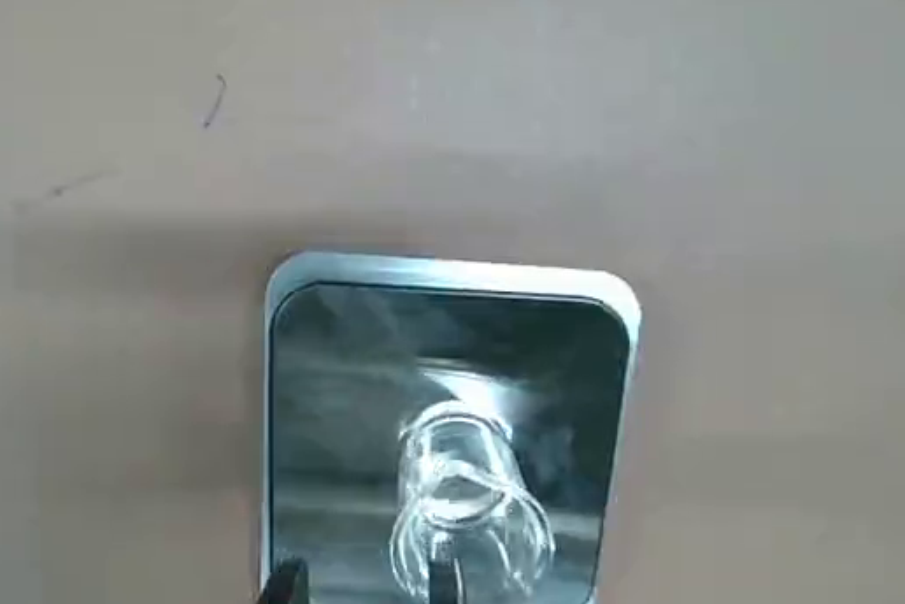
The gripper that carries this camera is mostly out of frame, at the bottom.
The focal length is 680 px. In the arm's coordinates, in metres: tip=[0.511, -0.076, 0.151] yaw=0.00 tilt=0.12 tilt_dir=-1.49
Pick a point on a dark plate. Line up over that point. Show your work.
Dark plate: at (337, 383)
Where the gripper would land: (385, 418)
Error right in the image ≈ -0.019 m
Error up in the image ≈ 0.014 m
Image right, in the arm's axes = (cos(yaw), sin(yaw)) = (cos(0.00), sin(0.00)) = (1.000, 0.000)
Image up, in the arm's axes = (-sin(yaw), cos(yaw)) = (0.000, 1.000)
Move = error right × image right + error up × image up = -0.019 × (1.000, 0.000) + 0.014 × (0.000, 1.000) = (-0.019, 0.014) m
Target = tip + move = (0.511, -0.076) + (-0.019, 0.014) = (0.492, -0.062) m
Length of the move = √((-0.019)² + 0.014²) = 0.024 m
Already lined up (within 0.02 m)? 0.024 ≥ 0.02, so no
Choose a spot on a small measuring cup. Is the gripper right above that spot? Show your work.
Small measuring cup: at (470, 515)
Where the gripper would land: (385, 418)
Error right in the image ≈ 0.033 m
Error up in the image ≈ -0.037 m
Image right, in the arm's axes = (cos(yaw), sin(yaw)) = (cos(0.00), sin(0.00)) = (1.000, 0.000)
Image up, in the arm's axes = (-sin(yaw), cos(yaw)) = (0.000, 1.000)
Move = error right × image right + error up × image up = 0.033 × (1.000, 0.000) + (-0.037) × (0.000, 1.000) = (0.033, -0.037) m
Target = tip + move = (0.511, -0.076) + (0.033, -0.037) = (0.544, -0.113) m
Length of the move = √(0.033² + (-0.037)²) = 0.050 m
Lined up (within 0.02 m)? 0.050 ≥ 0.02, so no
